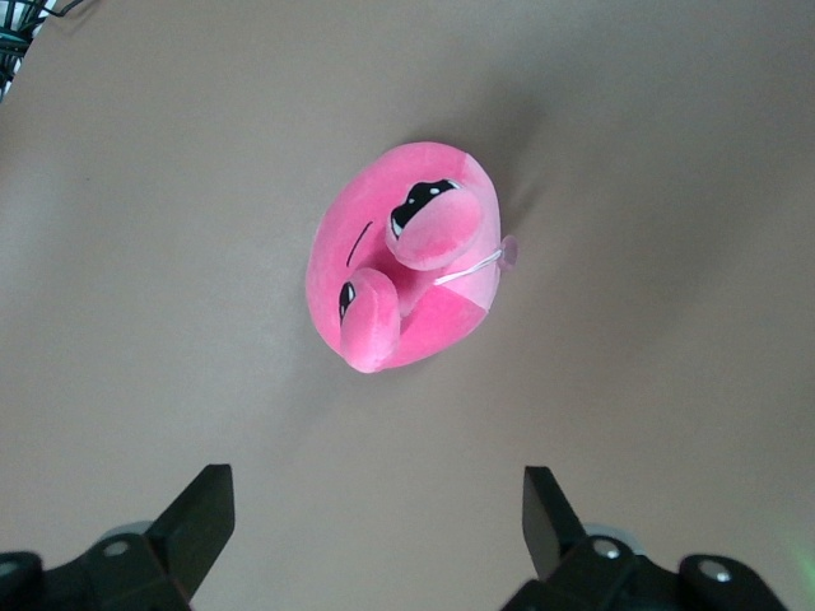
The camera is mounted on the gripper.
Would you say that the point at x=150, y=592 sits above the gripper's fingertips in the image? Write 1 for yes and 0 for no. 0
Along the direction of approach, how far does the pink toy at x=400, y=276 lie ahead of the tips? 0.151 m
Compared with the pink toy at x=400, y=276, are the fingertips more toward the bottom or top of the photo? bottom
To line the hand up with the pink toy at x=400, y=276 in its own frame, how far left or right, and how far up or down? 0.004 m to the right, 0.071 m up
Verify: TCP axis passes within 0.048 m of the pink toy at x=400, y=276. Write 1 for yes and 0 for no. 0
